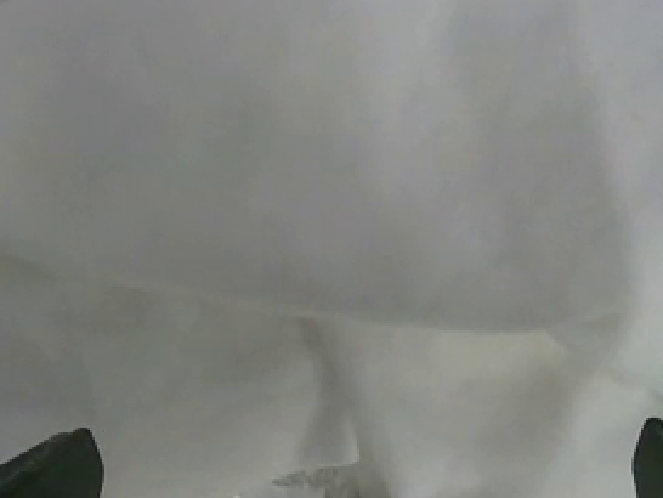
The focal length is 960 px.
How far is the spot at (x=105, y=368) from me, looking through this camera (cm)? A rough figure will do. 17
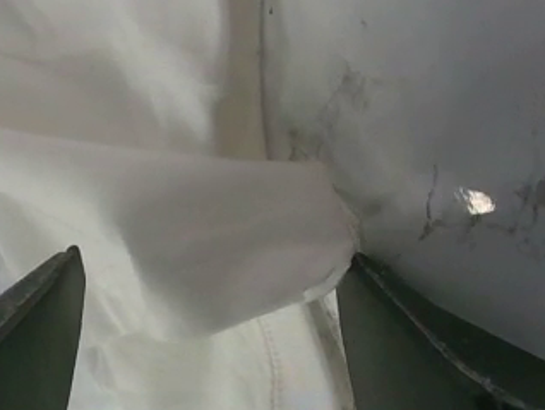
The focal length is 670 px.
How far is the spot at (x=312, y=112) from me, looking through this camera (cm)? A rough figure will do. 15
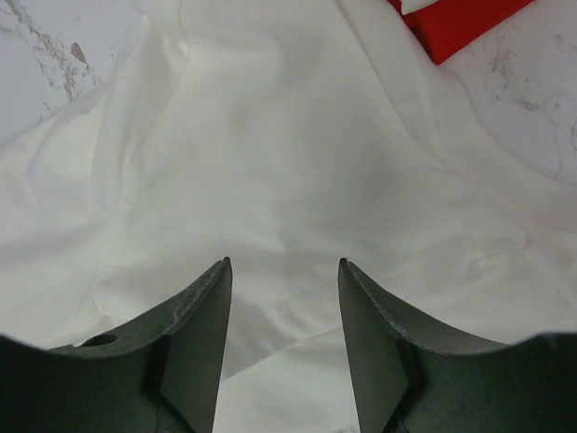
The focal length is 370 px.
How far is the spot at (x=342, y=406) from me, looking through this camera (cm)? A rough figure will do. 20
